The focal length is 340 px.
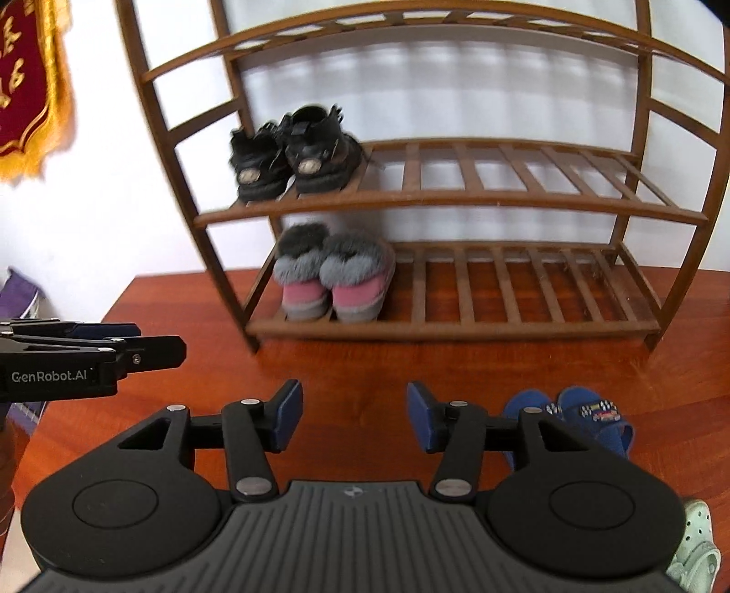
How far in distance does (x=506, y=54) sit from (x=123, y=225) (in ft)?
2.944

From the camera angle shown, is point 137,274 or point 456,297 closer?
point 456,297

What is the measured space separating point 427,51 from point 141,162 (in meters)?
0.602

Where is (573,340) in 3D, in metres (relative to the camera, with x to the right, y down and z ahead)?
(0.346, 0.057, 0.456)

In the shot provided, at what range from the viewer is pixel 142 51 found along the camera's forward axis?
9.37 inches

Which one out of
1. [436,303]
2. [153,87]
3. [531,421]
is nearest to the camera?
[531,421]

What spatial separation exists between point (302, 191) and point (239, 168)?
8.2 centimetres

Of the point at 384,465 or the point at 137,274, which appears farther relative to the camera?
the point at 137,274

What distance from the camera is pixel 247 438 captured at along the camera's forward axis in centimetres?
7.4

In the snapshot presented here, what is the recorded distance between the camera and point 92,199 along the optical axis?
657mm

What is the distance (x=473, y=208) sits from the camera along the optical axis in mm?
557

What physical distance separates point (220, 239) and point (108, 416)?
43.5 cm

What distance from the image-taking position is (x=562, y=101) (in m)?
0.389

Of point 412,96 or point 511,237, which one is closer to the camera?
point 412,96

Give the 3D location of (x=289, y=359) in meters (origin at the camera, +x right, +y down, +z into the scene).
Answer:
(-0.102, 0.086, 0.522)

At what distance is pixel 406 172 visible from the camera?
0.384 m

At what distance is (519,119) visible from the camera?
43.1cm

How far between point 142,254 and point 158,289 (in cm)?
11.7

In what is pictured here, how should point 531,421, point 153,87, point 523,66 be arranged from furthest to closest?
point 523,66 > point 153,87 > point 531,421

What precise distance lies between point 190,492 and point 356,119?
0.542 m

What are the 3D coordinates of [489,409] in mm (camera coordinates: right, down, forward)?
(176, 138, 405)

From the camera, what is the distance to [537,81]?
38.1 cm

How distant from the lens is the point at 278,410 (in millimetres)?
96
